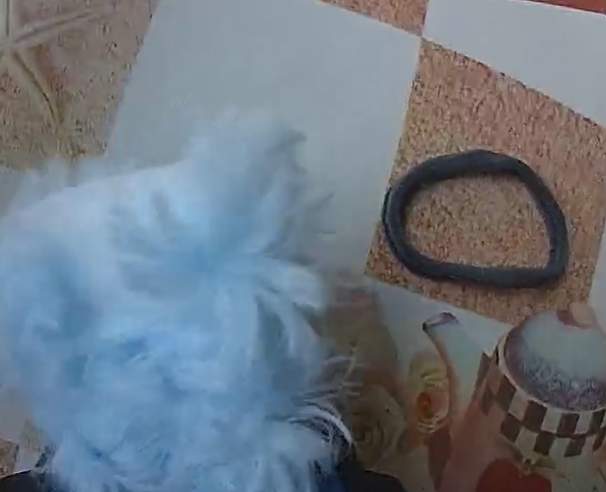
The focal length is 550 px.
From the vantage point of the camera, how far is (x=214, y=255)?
0.307 feet

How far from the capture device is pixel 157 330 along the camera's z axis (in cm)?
9.1

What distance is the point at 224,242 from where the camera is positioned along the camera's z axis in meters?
0.094

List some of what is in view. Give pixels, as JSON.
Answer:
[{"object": "dark hair band", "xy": [476, 232]}]

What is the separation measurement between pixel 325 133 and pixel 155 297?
6.0 centimetres

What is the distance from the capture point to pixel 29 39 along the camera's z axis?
0.119 meters

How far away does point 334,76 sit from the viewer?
0.131 meters

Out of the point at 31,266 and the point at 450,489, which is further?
the point at 450,489

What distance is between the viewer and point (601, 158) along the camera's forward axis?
144 mm

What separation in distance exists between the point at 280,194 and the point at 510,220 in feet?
0.230

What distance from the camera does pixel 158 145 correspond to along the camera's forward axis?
12.3cm

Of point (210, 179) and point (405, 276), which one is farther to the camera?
point (405, 276)

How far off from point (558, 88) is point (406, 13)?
0.160 ft

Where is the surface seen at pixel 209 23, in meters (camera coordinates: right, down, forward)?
(-0.021, -0.055, 0.127)

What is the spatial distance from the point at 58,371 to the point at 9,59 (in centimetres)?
7.9

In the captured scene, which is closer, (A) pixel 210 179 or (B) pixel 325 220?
(A) pixel 210 179

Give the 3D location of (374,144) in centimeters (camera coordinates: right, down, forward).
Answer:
(1.8, -2.4, 13.2)

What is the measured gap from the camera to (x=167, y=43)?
125mm
